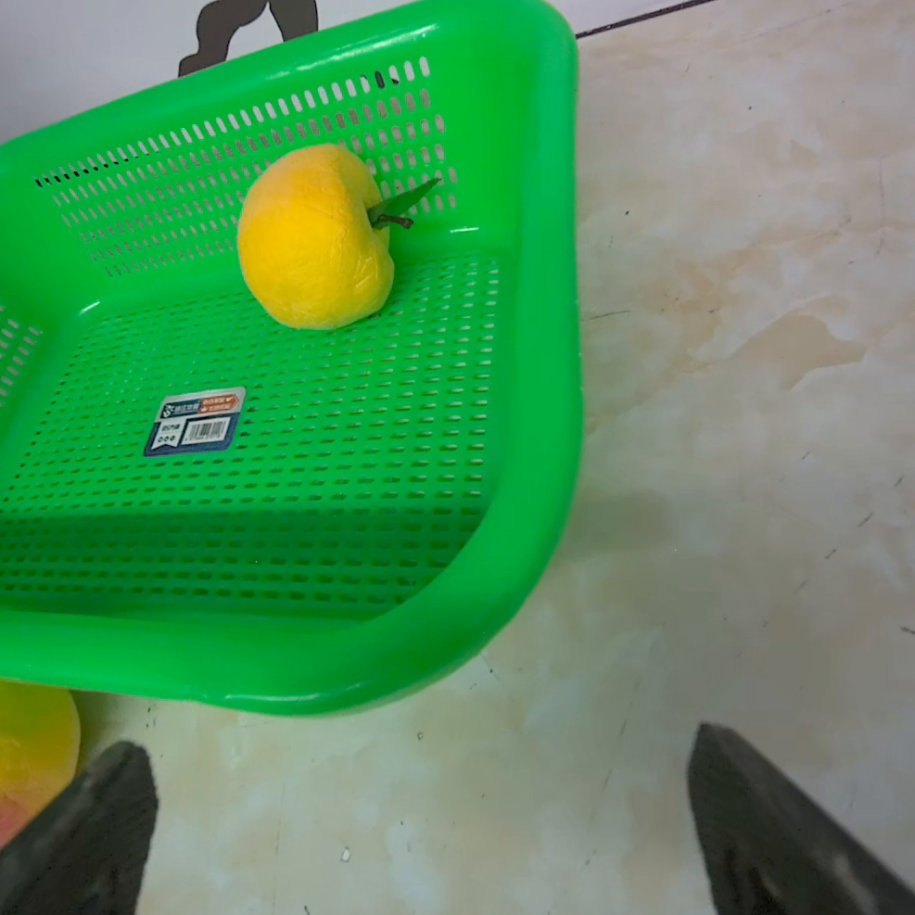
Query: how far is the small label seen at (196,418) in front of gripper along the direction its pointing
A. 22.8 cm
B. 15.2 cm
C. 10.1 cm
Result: A
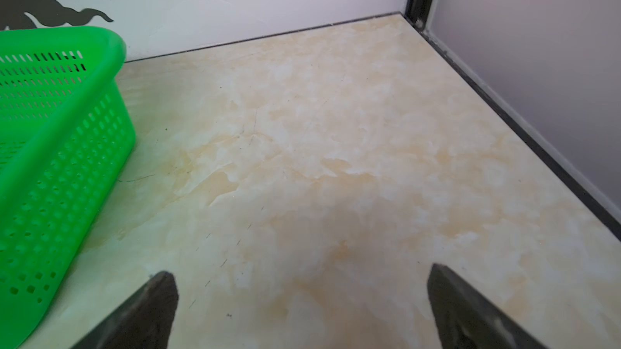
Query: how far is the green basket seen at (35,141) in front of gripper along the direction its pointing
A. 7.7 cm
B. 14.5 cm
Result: A
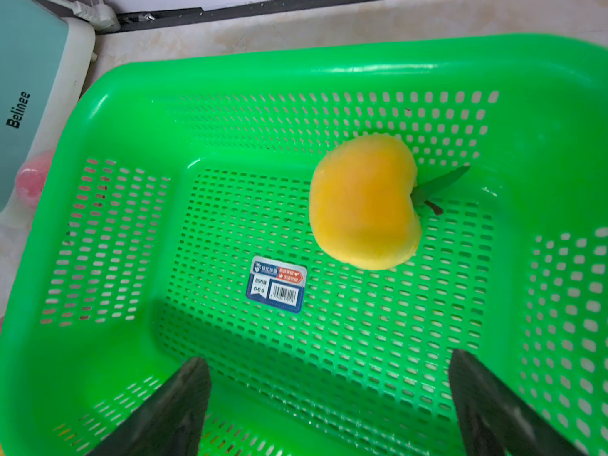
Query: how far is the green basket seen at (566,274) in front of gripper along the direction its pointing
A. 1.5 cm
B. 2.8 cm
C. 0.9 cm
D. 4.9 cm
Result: D
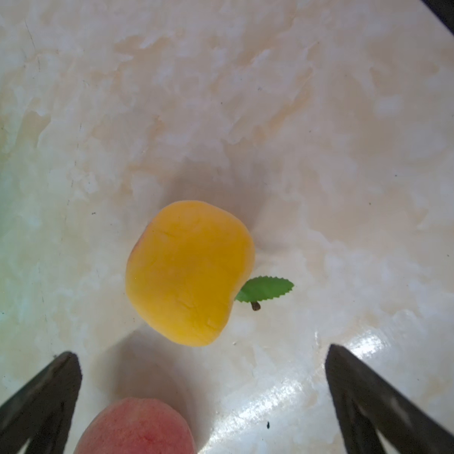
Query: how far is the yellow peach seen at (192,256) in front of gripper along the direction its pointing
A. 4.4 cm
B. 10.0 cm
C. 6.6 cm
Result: A
